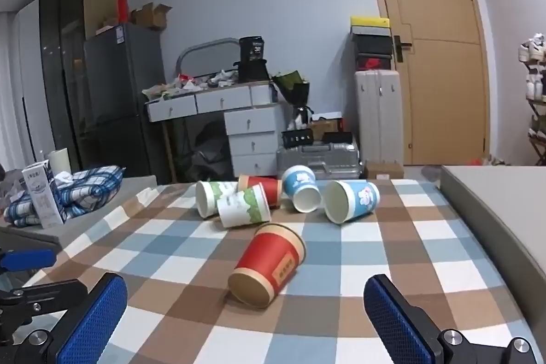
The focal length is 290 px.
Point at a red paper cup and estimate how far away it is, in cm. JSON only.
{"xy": [273, 256], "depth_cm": 30.0}
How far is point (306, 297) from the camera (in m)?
0.303
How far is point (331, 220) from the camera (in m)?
0.470
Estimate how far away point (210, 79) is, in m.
1.957
